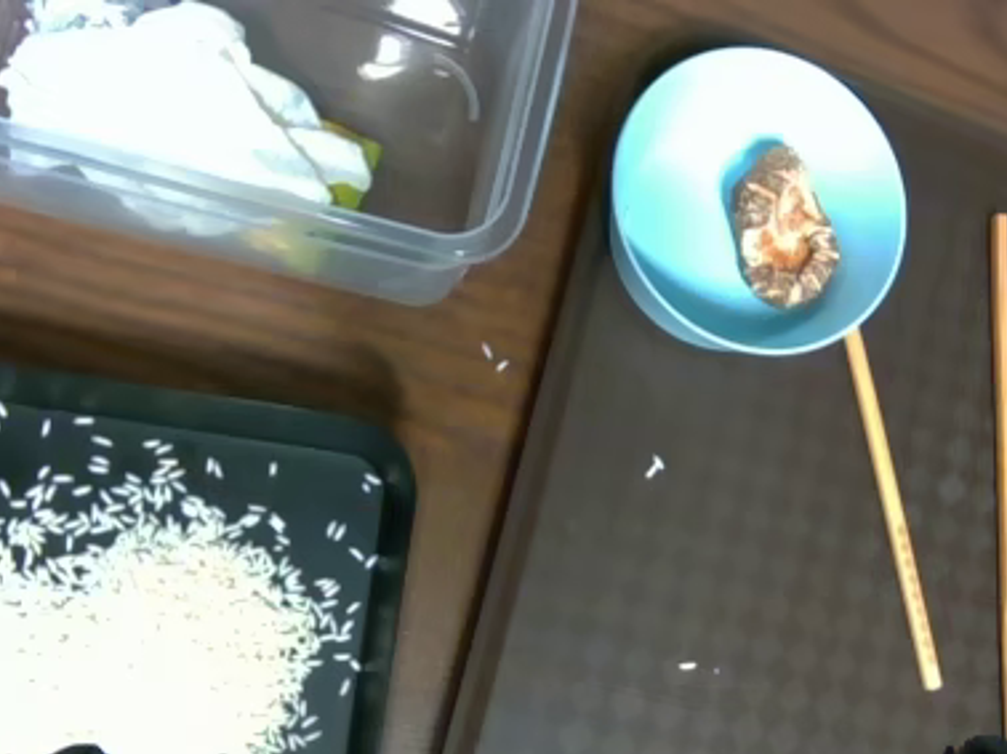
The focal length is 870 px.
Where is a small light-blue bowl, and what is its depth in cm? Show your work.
Position in the image: (744, 97)
Edge pixels: (611, 202), (904, 202)
Span in the image = 904 - 611 = 293 px
True span: about 11.7 cm
Distance = focal length * true span / span in the image = 870 * 11.7 / 293 = 34.7 cm
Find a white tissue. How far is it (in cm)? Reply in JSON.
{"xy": [150, 89], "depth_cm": 28.3}
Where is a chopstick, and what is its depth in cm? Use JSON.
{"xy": [909, 587], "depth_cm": 37.9}
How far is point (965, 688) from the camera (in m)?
0.381
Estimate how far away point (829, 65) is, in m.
0.393
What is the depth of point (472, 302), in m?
0.352
